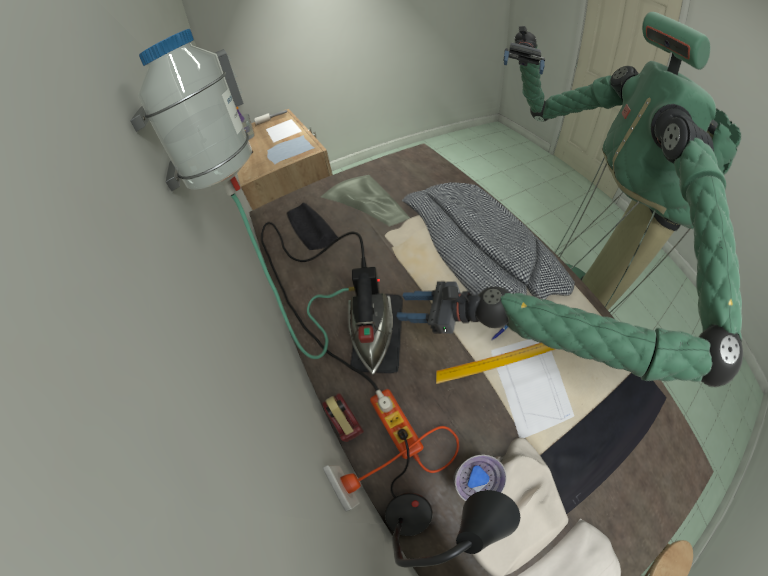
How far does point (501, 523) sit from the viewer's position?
0.738 feet

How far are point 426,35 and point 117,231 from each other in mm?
2772

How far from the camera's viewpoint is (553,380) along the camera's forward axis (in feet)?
2.22

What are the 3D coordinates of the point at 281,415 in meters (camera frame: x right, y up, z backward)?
(-0.145, -0.181, -0.383)

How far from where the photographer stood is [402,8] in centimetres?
162.3

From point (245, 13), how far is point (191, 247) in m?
2.05

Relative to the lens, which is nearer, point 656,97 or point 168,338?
point 168,338

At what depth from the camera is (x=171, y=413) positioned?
151 mm

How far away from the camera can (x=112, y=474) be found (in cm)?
7.6

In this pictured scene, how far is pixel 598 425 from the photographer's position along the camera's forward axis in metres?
0.59

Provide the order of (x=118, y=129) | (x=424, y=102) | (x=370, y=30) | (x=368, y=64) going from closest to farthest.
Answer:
1. (x=118, y=129)
2. (x=370, y=30)
3. (x=368, y=64)
4. (x=424, y=102)

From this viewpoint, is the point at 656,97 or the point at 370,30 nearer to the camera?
the point at 656,97

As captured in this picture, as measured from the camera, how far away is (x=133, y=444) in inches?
3.99

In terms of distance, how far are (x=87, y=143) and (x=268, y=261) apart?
86.8 centimetres

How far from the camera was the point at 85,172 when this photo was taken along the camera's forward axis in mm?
129

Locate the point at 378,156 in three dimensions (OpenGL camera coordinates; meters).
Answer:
(-0.052, 1.242, -2.650)

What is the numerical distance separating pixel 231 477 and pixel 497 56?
3543 mm

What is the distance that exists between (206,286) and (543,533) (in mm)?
799

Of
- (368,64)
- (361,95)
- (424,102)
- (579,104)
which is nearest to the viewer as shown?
(579,104)

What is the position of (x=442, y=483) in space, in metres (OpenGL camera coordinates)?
(0.134, -0.447, -0.577)

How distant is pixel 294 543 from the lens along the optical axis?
0.19 meters

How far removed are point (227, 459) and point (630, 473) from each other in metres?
0.91

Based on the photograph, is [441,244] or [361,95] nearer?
[441,244]
